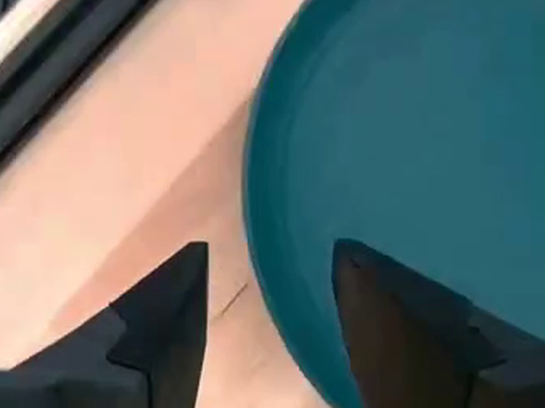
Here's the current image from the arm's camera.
Operator: Can you tell how far pixel <57, 95> is from the camera in centimeters?
Robot: 18.8 cm
Operator: Find the distance between pixel <2, 264> and the camera. Give it in centimeters.
Robot: 18.5 cm
Operator: In terms of distance to the camera, which is greater: pixel <119, 341> or pixel <383, 182>?
Robot: pixel <383, 182>
Operator: Estimate the camera's range to pixel <512, 272>. Give it in centimeters.
Robot: 19.7 cm
Operator: Give me the direct distance from pixel <119, 341> to pixel <512, 272>. Give it in centimeters.
Robot: 17.0 cm
